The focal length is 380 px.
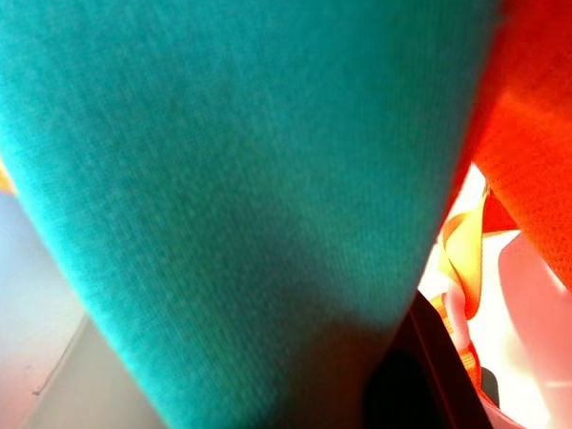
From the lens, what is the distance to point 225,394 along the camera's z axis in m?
0.054

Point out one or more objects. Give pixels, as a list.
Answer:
- teal strap (221, 191)

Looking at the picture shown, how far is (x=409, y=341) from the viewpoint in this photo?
0.210ft

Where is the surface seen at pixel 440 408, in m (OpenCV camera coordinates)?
(0.023, 0.029, 0.057)

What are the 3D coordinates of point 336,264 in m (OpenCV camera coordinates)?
(0.007, 0.007, 0.056)

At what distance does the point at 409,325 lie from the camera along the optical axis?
66 mm

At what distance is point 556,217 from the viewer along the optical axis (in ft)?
0.317

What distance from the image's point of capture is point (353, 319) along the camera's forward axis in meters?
0.059

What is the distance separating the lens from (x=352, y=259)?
0.185 ft

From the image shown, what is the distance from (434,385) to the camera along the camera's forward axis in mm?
59

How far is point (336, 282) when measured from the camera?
0.057 m
